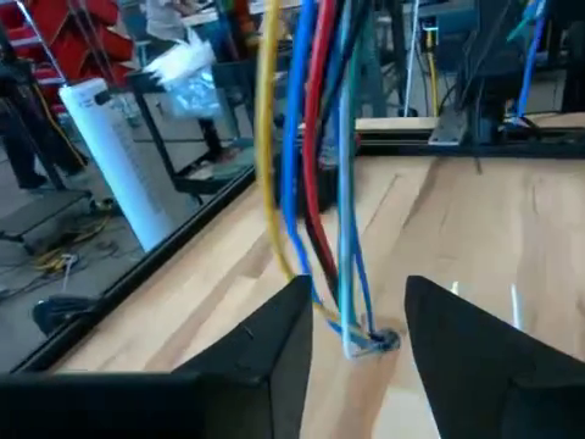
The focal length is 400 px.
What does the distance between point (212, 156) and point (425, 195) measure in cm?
242.9

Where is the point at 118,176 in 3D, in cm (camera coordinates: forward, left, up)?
(191.9, 80.8, 20.2)

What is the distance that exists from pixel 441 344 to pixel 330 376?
0.295 meters

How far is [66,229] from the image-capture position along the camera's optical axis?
9.235 ft

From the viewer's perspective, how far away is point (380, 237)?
509mm

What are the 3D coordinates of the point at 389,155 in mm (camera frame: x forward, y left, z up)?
(709, -178, 116)

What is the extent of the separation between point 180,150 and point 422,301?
3.146m

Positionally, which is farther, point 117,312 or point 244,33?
point 244,33

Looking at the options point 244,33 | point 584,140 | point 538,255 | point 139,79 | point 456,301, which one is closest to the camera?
point 456,301

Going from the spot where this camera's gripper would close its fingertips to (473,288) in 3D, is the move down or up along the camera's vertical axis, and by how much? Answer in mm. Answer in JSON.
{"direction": "down", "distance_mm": 52}

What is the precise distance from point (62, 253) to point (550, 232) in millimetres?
2709

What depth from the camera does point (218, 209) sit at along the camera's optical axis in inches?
25.92

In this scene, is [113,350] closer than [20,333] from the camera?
Yes

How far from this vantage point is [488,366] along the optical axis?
60 millimetres

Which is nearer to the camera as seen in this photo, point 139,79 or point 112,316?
point 112,316

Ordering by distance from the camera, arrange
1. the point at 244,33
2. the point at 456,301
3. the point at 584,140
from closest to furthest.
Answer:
the point at 456,301
the point at 584,140
the point at 244,33

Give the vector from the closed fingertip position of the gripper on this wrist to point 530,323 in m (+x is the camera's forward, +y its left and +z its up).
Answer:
(0.237, -0.201, -0.076)

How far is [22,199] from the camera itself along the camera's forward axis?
10.257ft

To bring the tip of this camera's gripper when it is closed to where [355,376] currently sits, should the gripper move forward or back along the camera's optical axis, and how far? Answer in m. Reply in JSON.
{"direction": "forward", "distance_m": 0.235}

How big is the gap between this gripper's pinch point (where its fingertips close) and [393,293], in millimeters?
328

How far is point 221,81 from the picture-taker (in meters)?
1.888

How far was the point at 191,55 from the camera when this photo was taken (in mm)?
2006

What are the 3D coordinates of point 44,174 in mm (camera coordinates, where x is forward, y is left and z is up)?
(3284, 1956, 352)

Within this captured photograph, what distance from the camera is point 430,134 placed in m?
0.708

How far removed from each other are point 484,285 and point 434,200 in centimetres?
18.3

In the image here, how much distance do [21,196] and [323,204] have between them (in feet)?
10.989

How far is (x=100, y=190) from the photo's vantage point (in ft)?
10.330
